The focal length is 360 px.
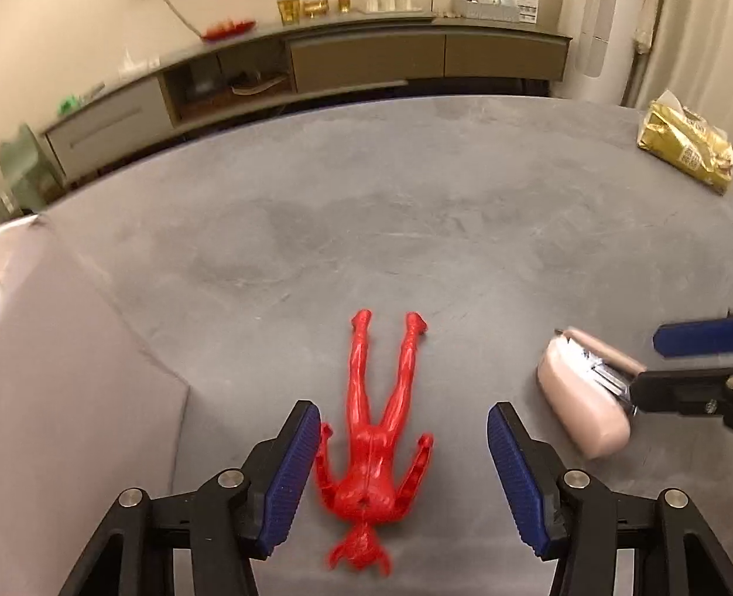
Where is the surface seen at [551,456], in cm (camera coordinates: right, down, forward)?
(4.7, 4.1, 7.8)

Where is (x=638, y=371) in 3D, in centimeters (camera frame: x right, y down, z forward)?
(12.8, 3.4, 13.2)

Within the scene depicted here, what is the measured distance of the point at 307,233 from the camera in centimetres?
23.8

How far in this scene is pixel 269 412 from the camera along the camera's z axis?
162 millimetres

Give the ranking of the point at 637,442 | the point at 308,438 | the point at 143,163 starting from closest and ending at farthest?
the point at 308,438 < the point at 637,442 < the point at 143,163

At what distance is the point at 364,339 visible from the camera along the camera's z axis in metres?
0.177

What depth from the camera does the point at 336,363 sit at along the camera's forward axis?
0.176 metres

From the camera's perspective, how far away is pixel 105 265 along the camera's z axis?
0.248m

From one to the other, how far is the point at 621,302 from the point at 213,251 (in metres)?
0.273

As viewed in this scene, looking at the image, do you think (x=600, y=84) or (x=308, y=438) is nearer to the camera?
(x=308, y=438)

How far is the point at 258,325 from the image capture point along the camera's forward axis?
0.194 metres

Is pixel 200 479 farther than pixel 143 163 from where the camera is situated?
No

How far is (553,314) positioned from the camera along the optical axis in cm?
18.1

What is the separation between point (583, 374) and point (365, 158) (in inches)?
9.43

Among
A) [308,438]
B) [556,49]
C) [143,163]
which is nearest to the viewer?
[308,438]

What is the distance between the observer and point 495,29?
1058 mm

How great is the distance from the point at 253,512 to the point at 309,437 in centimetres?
3.9

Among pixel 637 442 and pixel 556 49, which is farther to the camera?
pixel 556 49

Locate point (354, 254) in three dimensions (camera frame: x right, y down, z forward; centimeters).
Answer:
(-0.8, -2.7, 22.1)

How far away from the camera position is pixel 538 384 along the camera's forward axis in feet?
0.516

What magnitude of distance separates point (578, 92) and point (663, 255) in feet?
5.151

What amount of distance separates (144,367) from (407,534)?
0.434 feet

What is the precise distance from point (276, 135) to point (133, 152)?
1293 mm
